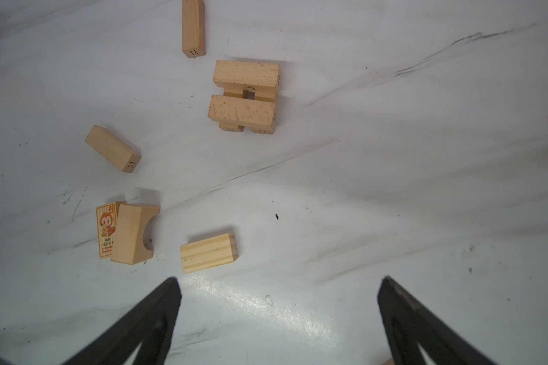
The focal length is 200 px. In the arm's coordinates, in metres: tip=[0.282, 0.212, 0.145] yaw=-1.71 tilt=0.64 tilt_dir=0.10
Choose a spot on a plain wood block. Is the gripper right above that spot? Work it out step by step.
Plain wood block: pixel (188, 43)
Spot straight below the gripper: (297, 241)
Offset right in the image ≈ -0.131 m
Offset up in the image ≈ 0.228 m
Image right, in the arm's axes = (cos(yaw), sin(yaw)) = (cos(-1.71), sin(-1.71)) = (-0.139, -0.990)
Image up, in the arm's axes = (-sin(yaw), cos(yaw)) = (0.990, -0.139)
Move = offset right × image right + offset up × image up = -0.131 × (-0.139, -0.990) + 0.228 × (0.990, -0.139) = (0.244, 0.098) m
Target = tip + move = (0.282, 0.212) + (0.244, 0.098) = (0.526, 0.310) m
Length of the move = √(0.244² + 0.098²) = 0.263 m
Lined up (within 0.02 m)? 0.263 ≥ 0.02, so no
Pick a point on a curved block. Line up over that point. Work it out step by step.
Curved block: pixel (129, 251)
Spot straight below the gripper: (297, 241)
Offset right in the image ≈ -0.180 m
Offset up in the image ≈ -0.010 m
Image right, in the arm's axes = (cos(yaw), sin(yaw)) = (cos(-1.71), sin(-1.71)) = (-0.139, -0.990)
Image up, in the arm's axes = (-sin(yaw), cos(yaw)) = (0.990, -0.139)
Move = offset right × image right + offset up × image up = -0.180 × (-0.139, -0.990) + (-0.010) × (0.990, -0.139) = (0.015, 0.180) m
Target = tip + move = (0.282, 0.212) + (0.015, 0.180) = (0.297, 0.392) m
Length of the move = √(0.015² + 0.180²) = 0.181 m
Already lined up (within 0.02 m)? 0.181 ≥ 0.02, so no
